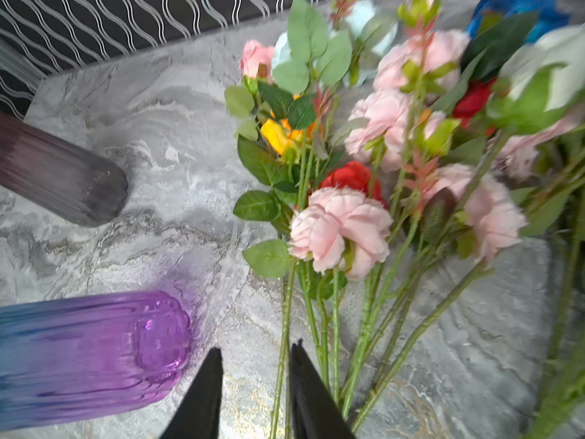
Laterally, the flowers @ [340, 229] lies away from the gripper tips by 0.060 m to the right.
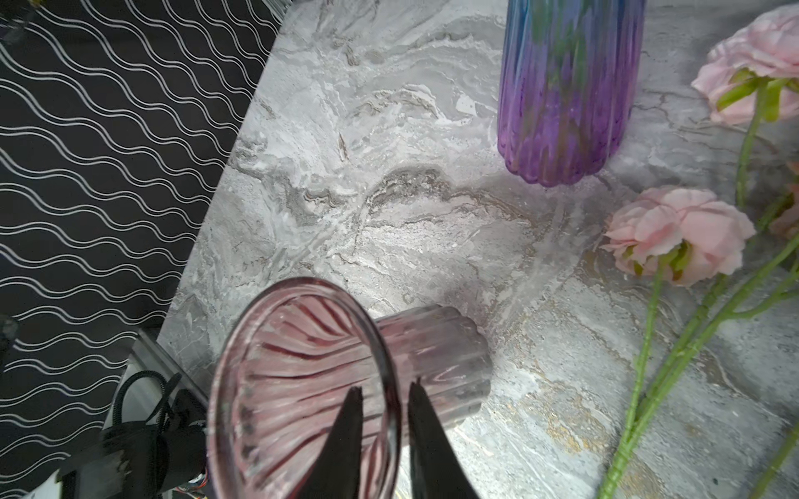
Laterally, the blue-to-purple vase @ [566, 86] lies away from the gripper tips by 0.123 m to the right.
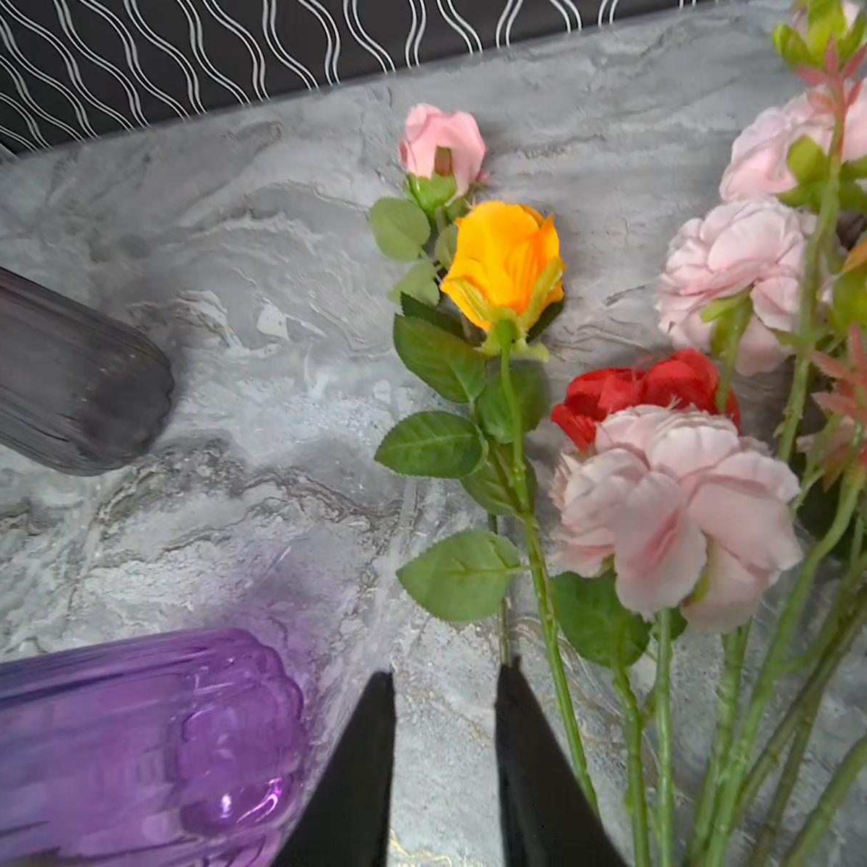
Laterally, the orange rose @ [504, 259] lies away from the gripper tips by 0.026 m to the right.
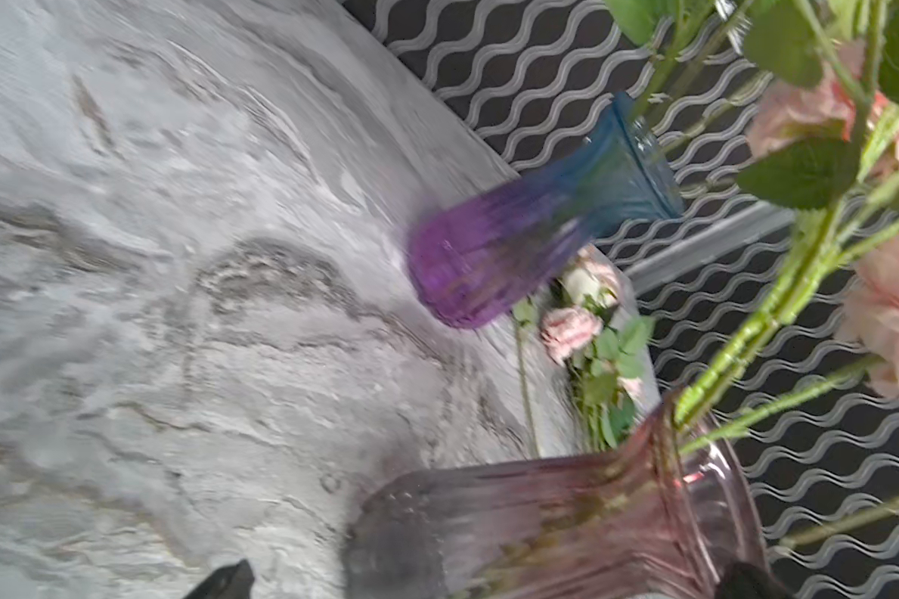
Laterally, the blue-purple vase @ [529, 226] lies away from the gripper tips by 0.031 m to the right.
